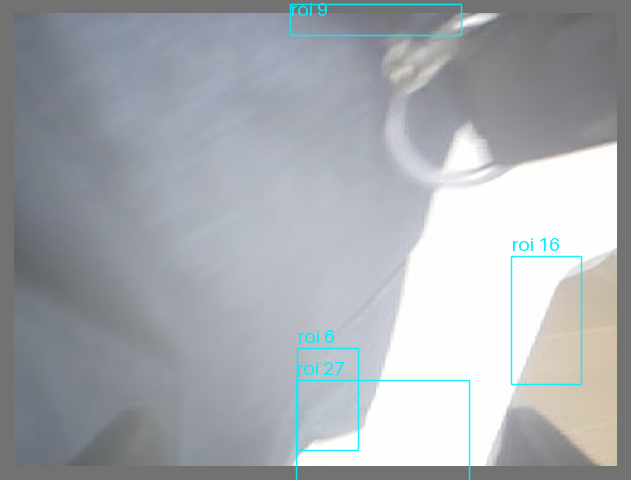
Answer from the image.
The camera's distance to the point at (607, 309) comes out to 130.7 cm.
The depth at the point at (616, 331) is 129.0 cm.
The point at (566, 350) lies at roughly 124.2 cm from the camera.
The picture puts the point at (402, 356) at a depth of 34.4 cm.
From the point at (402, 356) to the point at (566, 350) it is 96.0 cm.
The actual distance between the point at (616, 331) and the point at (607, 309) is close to 3.5 cm.
